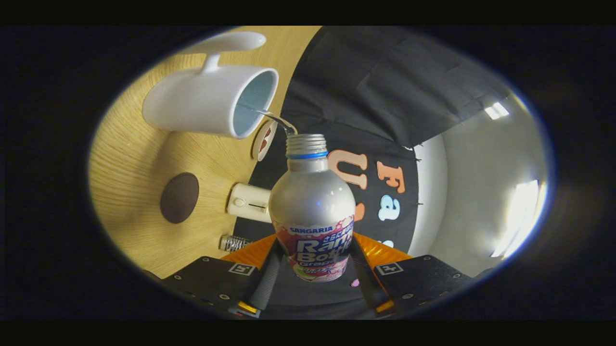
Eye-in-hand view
To fit around the silver bottle, the fingers should spread 6 cm.
The 3D distance between the white mug at (209, 98) and the silver bottle at (312, 201) comes to 9 cm.
